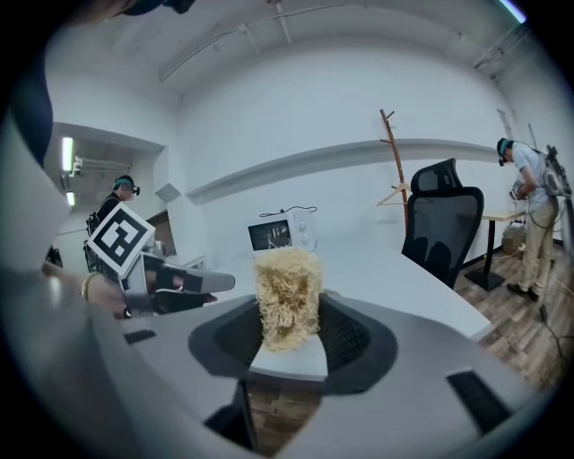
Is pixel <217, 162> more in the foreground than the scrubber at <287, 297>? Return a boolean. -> False
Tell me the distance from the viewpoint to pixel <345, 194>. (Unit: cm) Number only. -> 116
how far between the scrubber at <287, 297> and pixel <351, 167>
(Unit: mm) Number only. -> 1314
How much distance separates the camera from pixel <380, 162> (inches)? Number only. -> 41
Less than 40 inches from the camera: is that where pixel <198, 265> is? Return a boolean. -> False
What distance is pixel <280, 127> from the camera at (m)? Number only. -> 1.06
